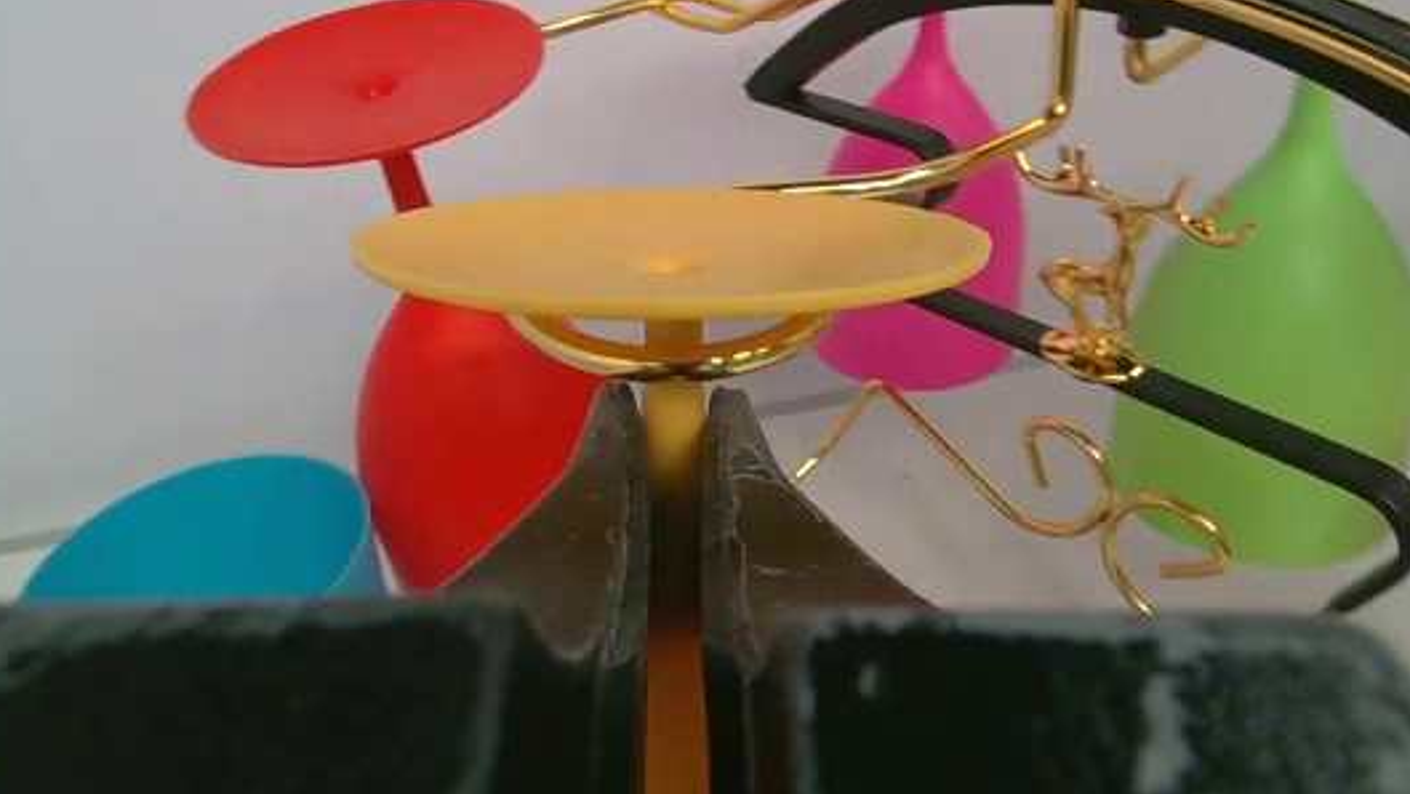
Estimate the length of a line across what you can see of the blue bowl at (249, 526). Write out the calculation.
Real span ≈ 7.5 cm
Opposite edges: (81, 527), (371, 527)
Apparent span = 371 - 81 = 290 px
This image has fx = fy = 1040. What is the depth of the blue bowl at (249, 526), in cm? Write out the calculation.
Depth = focal length * real span / apparent span = 1040 * 7.5 / 290 = 26.9 cm
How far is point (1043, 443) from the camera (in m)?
0.532
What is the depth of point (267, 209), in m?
0.500
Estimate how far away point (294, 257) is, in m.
0.514
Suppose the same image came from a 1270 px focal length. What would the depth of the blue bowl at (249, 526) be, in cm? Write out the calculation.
Depth = focal length * real span / apparent span = 1270 * 7.5 / 290 = 32.8 cm
